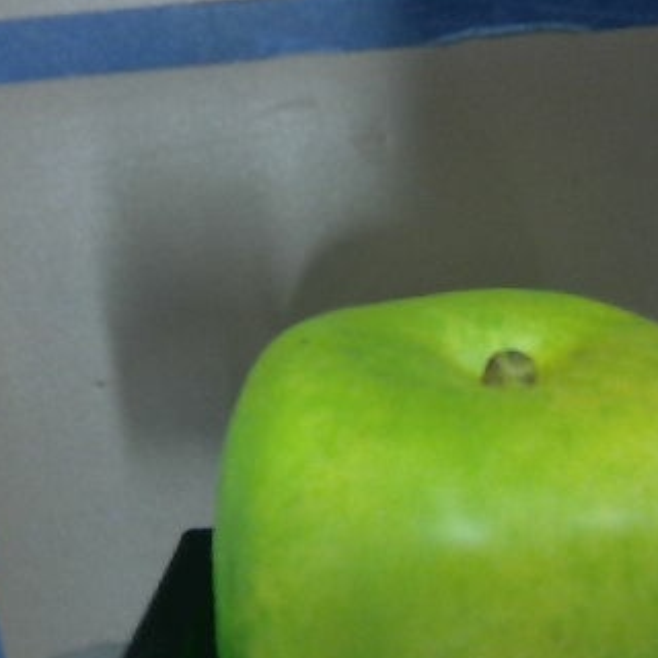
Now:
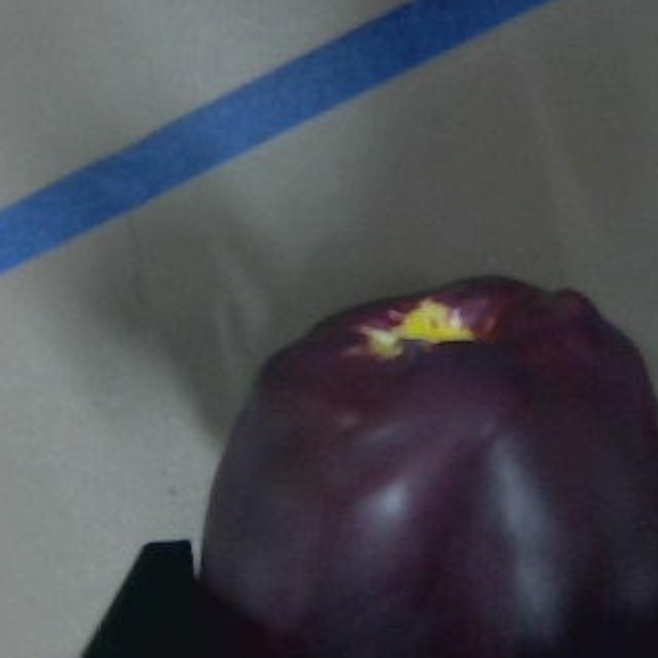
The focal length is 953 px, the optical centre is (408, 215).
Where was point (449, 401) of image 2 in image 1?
out of view
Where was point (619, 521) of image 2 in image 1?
out of view
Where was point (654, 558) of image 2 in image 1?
out of view
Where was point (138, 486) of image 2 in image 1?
out of view
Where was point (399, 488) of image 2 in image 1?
out of view
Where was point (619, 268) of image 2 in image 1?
out of view
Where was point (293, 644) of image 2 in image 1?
out of view
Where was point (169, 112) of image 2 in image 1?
out of view
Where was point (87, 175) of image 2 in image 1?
out of view
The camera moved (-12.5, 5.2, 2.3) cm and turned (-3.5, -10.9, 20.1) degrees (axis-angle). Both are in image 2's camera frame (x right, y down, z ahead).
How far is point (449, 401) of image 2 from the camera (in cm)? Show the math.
Same point in image 1: out of view, so can't triangulate
Depth by eye ≈ 13.2 cm
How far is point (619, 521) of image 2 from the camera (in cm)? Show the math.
Same point in image 1: out of view, so can't triangulate
Depth by eye ≈ 13.5 cm
